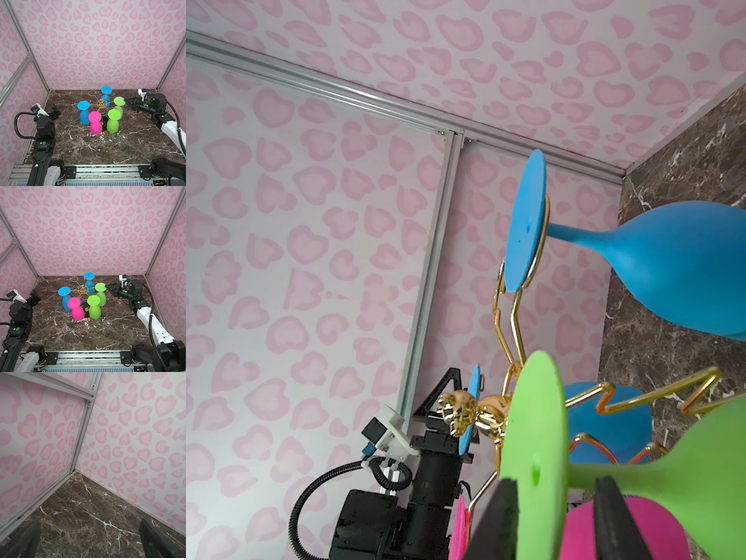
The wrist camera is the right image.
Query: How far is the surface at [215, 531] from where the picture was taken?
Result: 78.5cm
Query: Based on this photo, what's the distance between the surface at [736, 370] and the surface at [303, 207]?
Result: 81.2cm
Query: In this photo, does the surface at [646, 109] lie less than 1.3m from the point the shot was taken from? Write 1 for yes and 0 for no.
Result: 1
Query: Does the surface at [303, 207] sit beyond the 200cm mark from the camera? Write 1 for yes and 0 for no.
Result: 0
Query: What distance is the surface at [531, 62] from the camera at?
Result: 60.6cm
